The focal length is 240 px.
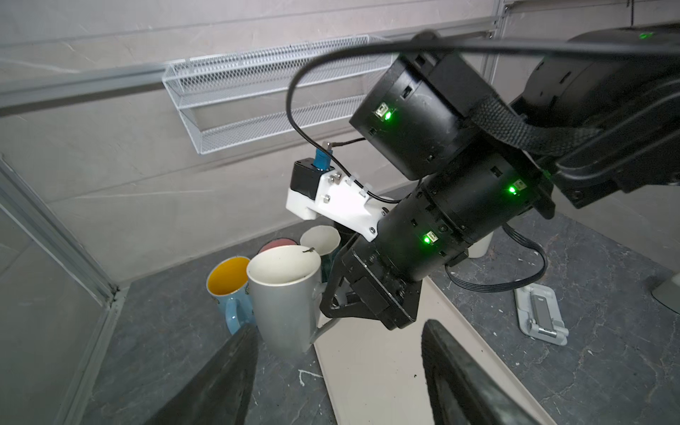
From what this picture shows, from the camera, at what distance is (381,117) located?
0.459ft

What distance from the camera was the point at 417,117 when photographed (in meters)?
0.14

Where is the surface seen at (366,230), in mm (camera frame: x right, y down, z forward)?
(21, 22, 192)

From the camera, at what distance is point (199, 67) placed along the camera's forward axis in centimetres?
46.1

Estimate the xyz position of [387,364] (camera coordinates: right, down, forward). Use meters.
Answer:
(0.080, 0.258, 0.402)

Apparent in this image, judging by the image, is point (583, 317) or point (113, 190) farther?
point (113, 190)

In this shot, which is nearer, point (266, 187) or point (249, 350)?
point (249, 350)

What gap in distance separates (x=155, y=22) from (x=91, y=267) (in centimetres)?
54.2

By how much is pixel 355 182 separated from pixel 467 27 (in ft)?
2.34

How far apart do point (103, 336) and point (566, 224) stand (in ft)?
3.66

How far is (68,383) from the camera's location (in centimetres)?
47.1

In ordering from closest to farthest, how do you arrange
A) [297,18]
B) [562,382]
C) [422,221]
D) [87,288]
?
[422,221], [562,382], [297,18], [87,288]

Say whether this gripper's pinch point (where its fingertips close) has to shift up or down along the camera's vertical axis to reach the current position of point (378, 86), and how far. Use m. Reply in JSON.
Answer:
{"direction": "up", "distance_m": 0.111}

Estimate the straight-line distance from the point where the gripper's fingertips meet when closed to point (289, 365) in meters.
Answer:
0.40

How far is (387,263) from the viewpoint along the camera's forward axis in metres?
0.18

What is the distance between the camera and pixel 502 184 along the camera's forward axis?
0.14 metres

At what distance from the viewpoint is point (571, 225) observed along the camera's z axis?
60.8 centimetres

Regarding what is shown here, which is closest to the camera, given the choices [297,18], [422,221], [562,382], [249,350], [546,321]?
[249,350]

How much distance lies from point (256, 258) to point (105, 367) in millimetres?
444

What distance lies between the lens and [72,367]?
1.605ft

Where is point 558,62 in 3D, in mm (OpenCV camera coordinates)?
(118, -70, 128)

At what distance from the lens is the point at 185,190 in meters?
0.59

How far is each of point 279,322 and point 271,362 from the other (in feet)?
0.80

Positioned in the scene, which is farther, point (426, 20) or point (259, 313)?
point (426, 20)

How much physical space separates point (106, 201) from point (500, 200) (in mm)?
738

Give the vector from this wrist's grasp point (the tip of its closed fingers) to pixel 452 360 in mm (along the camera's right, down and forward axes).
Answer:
(33, -8, -26)

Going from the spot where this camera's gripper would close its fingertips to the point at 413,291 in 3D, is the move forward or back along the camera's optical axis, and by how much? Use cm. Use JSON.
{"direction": "forward", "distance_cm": 9.4}
